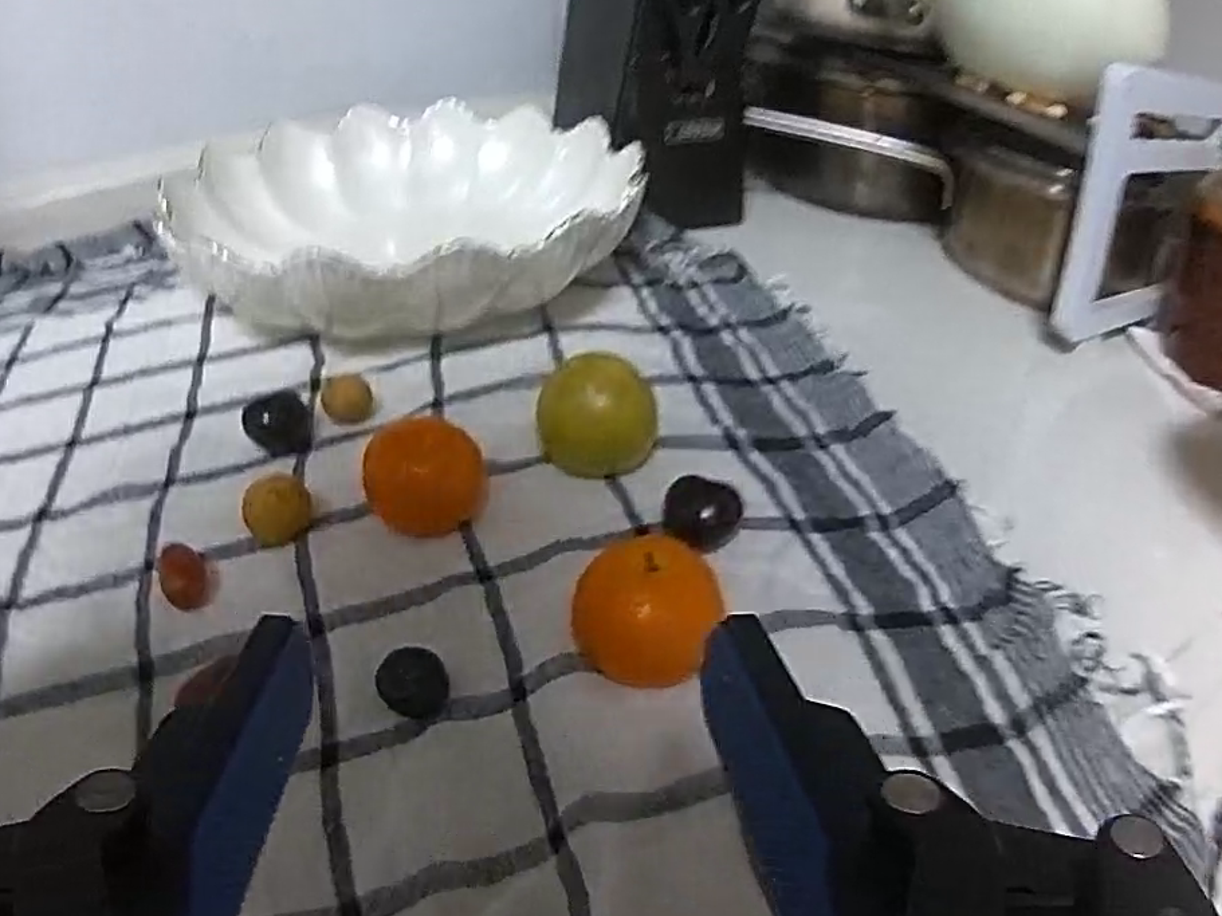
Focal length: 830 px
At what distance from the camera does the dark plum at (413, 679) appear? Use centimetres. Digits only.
23.2

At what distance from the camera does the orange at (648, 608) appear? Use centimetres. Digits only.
22.7

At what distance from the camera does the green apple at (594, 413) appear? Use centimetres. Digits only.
30.9

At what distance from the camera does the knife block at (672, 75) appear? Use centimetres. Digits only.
49.0

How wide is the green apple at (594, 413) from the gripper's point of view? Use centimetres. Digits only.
4.7

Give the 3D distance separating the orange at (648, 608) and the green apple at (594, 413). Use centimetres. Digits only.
9.8

